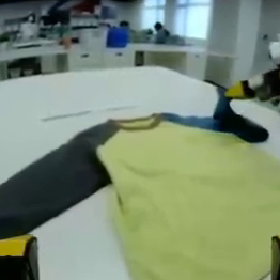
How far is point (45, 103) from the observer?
2.139 feet

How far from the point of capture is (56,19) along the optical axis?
4.96 meters

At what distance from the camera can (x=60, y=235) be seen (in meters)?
0.24

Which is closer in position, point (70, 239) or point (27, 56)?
point (70, 239)

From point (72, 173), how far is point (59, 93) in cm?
48.4

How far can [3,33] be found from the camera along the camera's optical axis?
439.4 centimetres

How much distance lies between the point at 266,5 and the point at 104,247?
17.748ft

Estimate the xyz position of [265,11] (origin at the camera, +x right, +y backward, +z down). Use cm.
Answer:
(268.1, -380.0, -284.4)

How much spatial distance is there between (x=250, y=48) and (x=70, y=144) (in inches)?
180.70

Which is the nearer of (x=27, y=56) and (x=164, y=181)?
(x=164, y=181)

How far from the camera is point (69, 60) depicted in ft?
7.58

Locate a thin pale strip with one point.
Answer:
(78, 113)

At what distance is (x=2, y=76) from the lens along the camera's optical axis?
6.965 feet

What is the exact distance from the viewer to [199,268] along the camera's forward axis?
20.1cm

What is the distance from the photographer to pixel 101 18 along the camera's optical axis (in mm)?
5413

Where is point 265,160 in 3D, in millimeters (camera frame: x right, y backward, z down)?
(250, -402, 41)

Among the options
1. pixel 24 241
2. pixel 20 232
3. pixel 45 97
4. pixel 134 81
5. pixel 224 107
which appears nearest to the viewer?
pixel 24 241

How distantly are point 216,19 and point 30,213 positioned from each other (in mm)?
4793
